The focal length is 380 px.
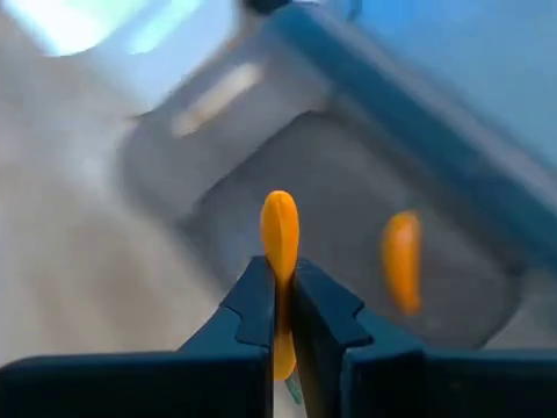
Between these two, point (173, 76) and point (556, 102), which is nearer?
point (556, 102)

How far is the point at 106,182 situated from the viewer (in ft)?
0.863

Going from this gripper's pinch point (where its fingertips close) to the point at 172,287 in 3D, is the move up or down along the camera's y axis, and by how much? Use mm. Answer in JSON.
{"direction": "down", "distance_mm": 31}

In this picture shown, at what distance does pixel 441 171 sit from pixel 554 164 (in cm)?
6.3

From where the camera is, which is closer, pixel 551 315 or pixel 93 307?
pixel 551 315

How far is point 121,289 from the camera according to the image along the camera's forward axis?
23.6cm

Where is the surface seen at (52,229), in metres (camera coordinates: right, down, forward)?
(-0.162, 0.015, 0.257)

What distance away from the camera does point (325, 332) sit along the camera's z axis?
68mm

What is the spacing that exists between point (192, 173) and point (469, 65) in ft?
0.639

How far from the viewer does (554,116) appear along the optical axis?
23.1 cm

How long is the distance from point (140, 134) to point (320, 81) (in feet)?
0.444

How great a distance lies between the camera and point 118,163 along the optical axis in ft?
0.875

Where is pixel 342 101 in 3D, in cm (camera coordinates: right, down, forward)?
(4.2, -7.2, 25.4)

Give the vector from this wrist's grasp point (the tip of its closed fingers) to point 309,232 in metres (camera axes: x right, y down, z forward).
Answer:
(0.015, -0.004, 0.120)

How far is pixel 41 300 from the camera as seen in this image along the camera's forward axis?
242 millimetres

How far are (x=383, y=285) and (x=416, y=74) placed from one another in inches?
5.39

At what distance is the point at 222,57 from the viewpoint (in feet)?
0.927

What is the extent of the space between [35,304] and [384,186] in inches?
9.48

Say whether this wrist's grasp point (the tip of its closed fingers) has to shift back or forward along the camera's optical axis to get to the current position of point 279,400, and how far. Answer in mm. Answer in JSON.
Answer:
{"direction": "forward", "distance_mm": 93}

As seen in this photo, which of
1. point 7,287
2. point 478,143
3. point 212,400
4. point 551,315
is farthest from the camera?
point 7,287

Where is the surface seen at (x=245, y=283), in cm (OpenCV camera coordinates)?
(-0.8, 1.7, 8.5)

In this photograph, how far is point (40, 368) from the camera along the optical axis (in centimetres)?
3.3

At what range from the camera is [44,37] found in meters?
0.320

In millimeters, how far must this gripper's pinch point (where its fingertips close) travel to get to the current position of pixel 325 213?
126

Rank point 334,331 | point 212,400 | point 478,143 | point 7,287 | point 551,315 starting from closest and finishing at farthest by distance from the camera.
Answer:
point 212,400 < point 334,331 < point 551,315 < point 478,143 < point 7,287

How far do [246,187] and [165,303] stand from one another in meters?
0.089

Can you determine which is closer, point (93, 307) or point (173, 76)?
point (93, 307)
